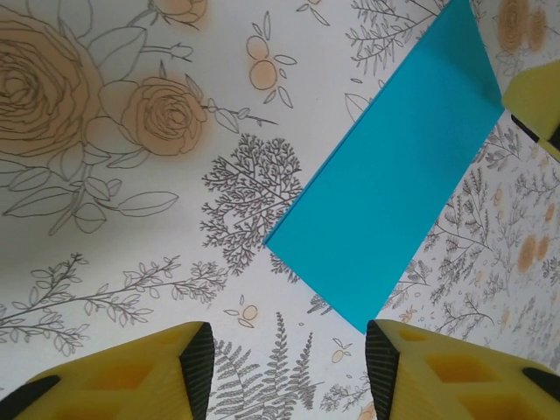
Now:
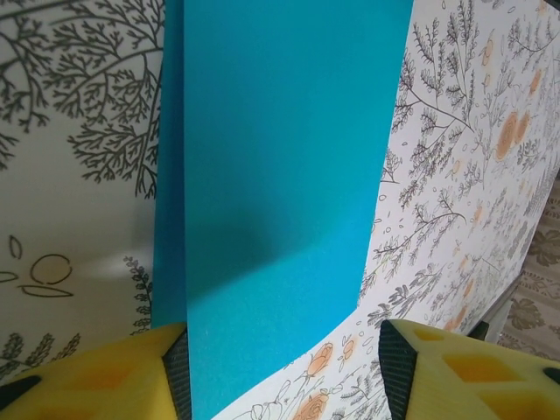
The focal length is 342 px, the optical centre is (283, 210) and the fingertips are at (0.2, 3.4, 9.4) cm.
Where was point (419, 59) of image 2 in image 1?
[442, 207]
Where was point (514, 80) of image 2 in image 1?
[526, 212]
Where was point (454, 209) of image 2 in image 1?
[480, 310]
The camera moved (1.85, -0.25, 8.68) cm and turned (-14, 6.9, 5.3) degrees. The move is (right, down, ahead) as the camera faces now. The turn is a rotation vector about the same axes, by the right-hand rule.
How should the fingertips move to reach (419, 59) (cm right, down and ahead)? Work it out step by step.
In image 1: (442, 207)
Lens distortion: small
Without the rotation = (442, 207) rotated by (14, -6.9, -5.3) degrees = (394, 111)
Disparity in y = 111 - 59 = 52 px
Pixels from centre = 111 - 210 = -99 px
Depth = (focal length · move down - pixels from centre · move ahead) / disparity = (342 · (-0.25) - (-99) · 8.68) / 52 = (-85.5 - (-859.32)) / 52 = 773.82 / 52 = 14.9 cm
Right of the camera = (x - centre x) · depth / focal length = (419 - 283) · 14.9 / 342 = 5.9 cm
Down from the camera = (y - centre y) · depth / focal length = (59 - 210) · 14.9 / 342 = -6.6 cm
From the fingertips = (right, down, depth) - fingertips = (5.9, -6.6, 14.9) - (0.2, 3.4, 9.4) = (5.7, -10.0, 5.5) cm
Between the fingers? no
